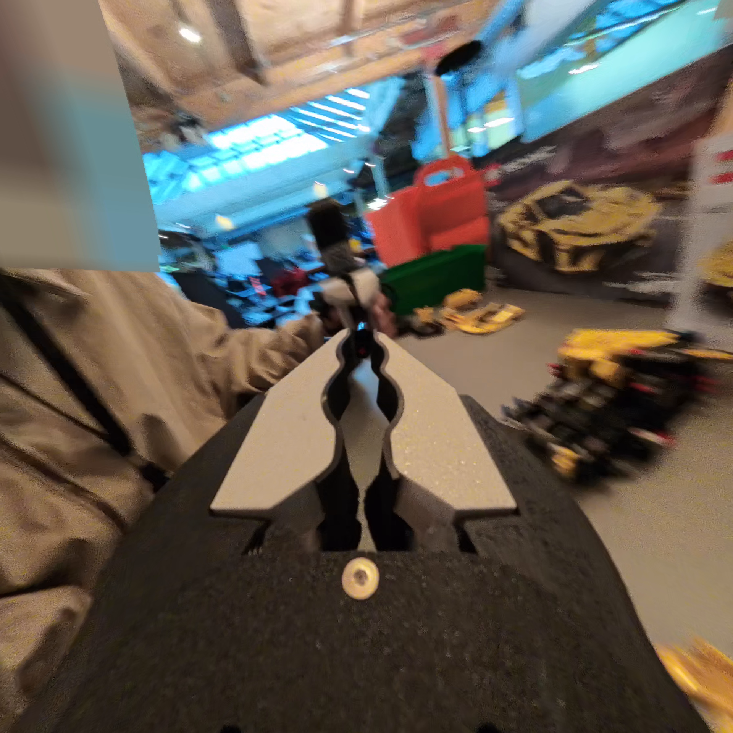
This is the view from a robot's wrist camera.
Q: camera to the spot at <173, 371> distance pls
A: 39.5 cm
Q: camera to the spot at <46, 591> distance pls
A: 22.9 cm
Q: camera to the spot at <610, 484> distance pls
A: 21.6 cm
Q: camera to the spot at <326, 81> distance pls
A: 432.2 cm
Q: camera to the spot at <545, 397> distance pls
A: 28.8 cm
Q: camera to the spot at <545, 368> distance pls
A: 37.1 cm
